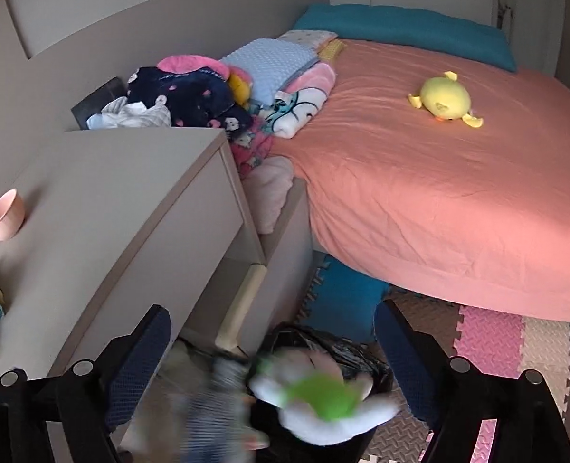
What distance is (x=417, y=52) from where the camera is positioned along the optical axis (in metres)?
1.328

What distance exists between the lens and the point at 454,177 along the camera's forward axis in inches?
26.54

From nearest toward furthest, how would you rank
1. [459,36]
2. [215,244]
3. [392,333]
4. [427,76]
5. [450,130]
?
[392,333] < [215,244] < [450,130] < [427,76] < [459,36]

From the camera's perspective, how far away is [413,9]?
134.1cm

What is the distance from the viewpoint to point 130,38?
0.629m

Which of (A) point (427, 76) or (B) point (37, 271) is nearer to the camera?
(B) point (37, 271)

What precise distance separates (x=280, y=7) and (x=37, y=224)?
1.707m

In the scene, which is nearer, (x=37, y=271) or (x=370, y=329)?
(x=37, y=271)

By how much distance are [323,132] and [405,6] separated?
7.368ft

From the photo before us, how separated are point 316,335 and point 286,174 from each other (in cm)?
42.3

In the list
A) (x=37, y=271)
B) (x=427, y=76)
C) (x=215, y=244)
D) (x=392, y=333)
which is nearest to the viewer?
(x=392, y=333)

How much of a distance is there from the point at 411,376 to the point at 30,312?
35.7cm

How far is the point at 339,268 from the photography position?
110.3 centimetres

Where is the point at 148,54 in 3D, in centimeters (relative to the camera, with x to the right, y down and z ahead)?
(-41.9, -55.4, 71.2)

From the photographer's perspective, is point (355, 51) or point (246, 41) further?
point (355, 51)

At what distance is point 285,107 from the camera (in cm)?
82.0

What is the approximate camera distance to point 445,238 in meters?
0.714

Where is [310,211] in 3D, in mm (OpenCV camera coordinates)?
(76, -59, 856)

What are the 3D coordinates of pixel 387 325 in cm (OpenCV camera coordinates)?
(4.0, 3.6, 10.5)

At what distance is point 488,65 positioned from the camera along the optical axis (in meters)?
1.225

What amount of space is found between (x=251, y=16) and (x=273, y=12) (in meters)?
0.277

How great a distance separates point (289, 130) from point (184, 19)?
23.15 inches

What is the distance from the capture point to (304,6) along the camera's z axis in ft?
5.349
